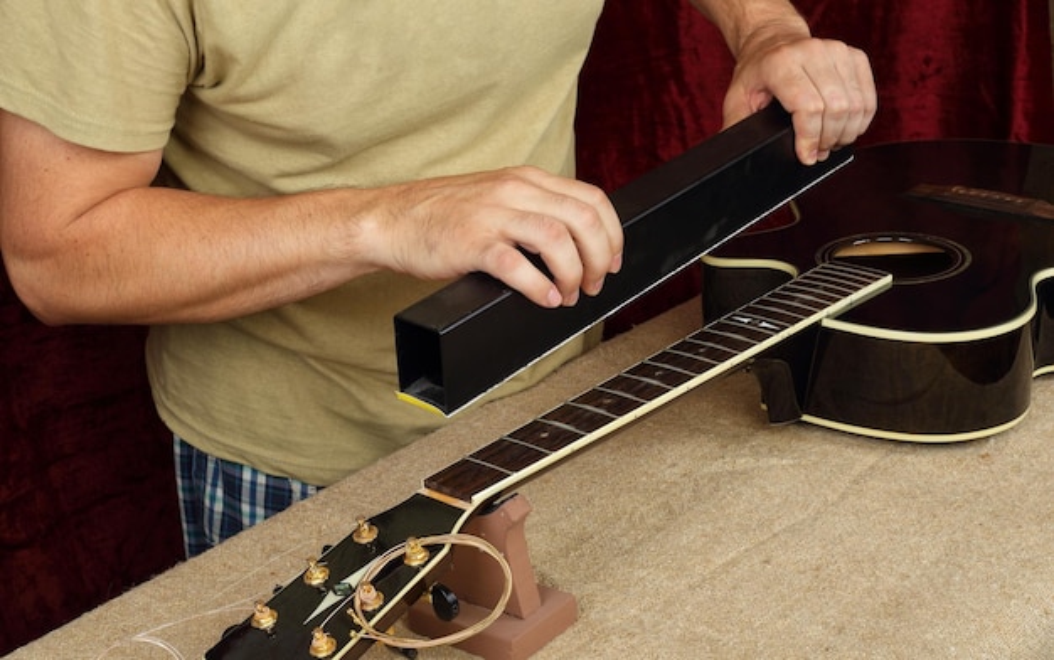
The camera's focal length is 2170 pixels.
Looking through the camera, the fretboard is about 1.55 m away.
Looking through the camera, the square steel tube is about 1.49 m away.
Looking through the camera, the sound hole is about 1.80 m away.
Looking through the camera, the guitar string at (438, 640) is about 1.35 m away.
Looking through the camera, the spot at pixel (758, 19) is about 1.88 m away.
